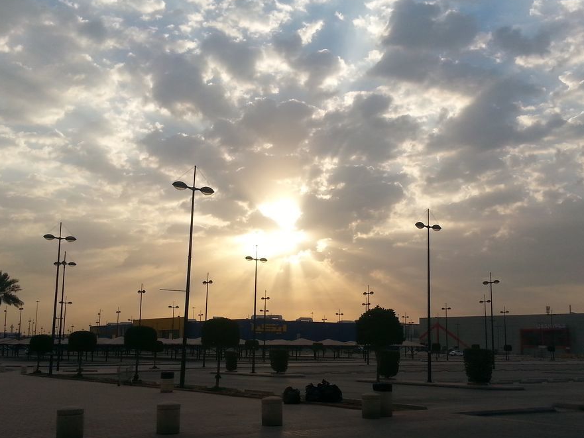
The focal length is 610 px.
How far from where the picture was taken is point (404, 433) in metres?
13.7

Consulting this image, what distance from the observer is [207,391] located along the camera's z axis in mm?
26431

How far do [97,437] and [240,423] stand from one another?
378 centimetres

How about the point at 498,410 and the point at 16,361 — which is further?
the point at 16,361

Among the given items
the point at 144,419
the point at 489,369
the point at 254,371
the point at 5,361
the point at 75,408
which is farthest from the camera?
the point at 5,361

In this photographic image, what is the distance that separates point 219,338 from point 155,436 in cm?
2423

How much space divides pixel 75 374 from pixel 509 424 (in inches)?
1289

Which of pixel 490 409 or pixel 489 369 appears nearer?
pixel 490 409

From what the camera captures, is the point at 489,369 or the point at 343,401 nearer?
the point at 343,401

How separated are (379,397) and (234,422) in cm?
405

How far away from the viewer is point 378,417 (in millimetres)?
16393

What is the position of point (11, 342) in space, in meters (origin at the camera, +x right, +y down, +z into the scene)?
(-33.11, 14.72, 72.74)

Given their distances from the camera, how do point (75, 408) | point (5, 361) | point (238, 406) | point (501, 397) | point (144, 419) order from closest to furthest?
1. point (75, 408)
2. point (144, 419)
3. point (238, 406)
4. point (501, 397)
5. point (5, 361)

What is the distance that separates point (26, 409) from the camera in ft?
61.9

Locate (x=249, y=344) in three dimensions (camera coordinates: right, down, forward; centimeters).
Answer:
(-555, 1668, 7932)

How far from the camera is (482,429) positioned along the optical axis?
1449 cm

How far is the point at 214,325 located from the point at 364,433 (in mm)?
24811

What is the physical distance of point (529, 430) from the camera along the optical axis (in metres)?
14.3

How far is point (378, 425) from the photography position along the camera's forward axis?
49.0 feet

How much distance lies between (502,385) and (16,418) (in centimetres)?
2309

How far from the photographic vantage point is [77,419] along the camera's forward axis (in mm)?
12610

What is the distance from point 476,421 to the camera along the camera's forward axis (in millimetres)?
16083

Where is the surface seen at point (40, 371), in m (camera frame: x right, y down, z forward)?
(-18.87, 11.52, 45.92)
